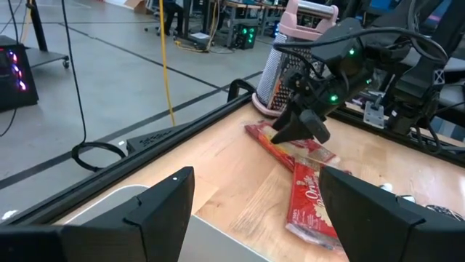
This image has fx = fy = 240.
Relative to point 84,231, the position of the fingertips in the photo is higher.
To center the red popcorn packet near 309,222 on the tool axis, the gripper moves 8.5 cm right and 15.3 cm down.
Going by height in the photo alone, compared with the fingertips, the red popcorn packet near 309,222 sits lower.
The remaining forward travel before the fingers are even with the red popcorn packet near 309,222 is 14.6 cm.
